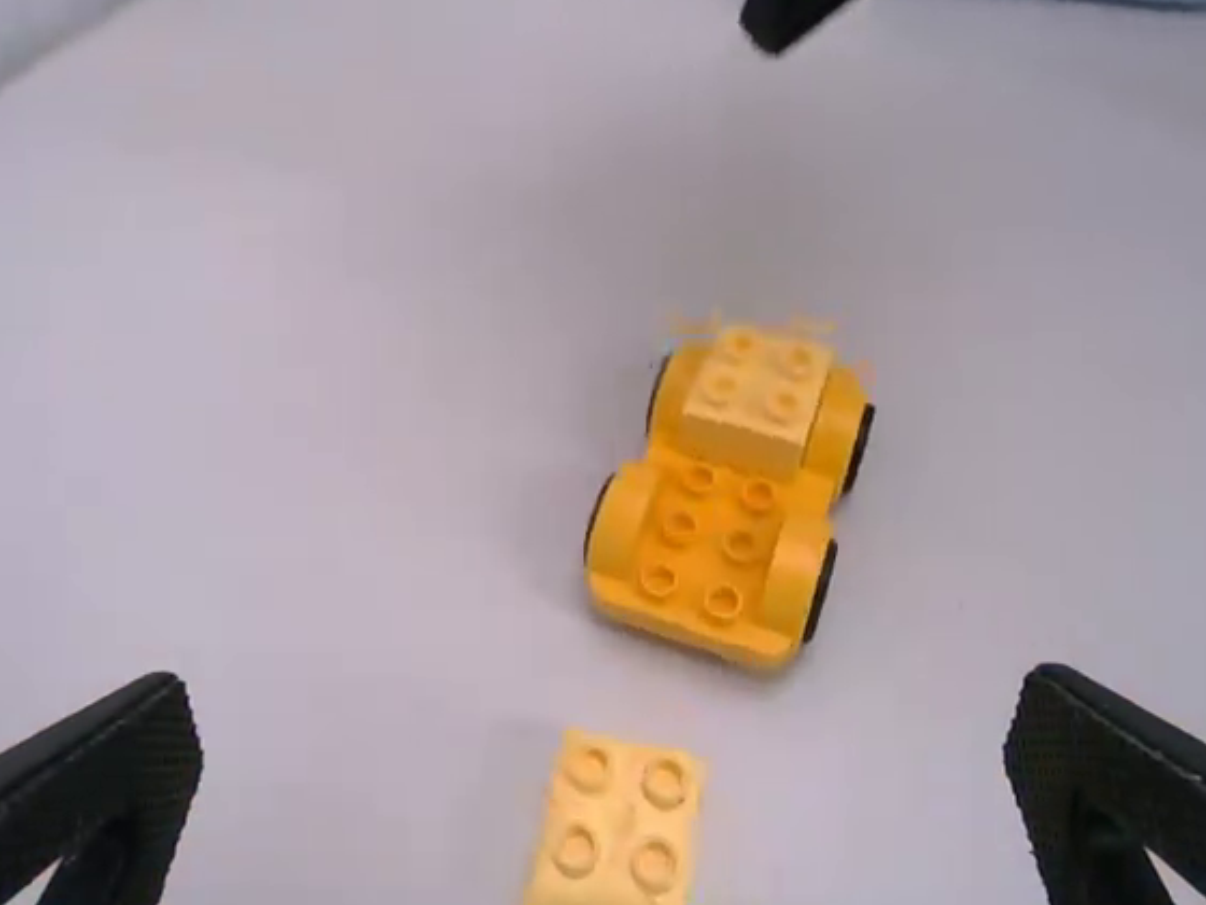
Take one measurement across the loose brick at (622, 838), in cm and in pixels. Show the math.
Real size ≈ 3.0 cm
Edges: (543, 823), (691, 851)
Size in pixels = √((691 - 543)² + (851 - 823)²) = 151 px
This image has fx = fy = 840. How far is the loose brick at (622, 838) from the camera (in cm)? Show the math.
Distance from the camera = focal length · real size / size in pixels = 840 · 3.0 / 151 = 16.7 cm
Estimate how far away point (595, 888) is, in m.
0.159
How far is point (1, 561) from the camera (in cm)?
23.6
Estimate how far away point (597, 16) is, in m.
0.433
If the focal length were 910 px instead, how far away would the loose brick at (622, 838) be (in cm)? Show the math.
Distance from the camera = focal length · real size / size in pixels = 910 · 3.0 / 151 = 18.1 cm
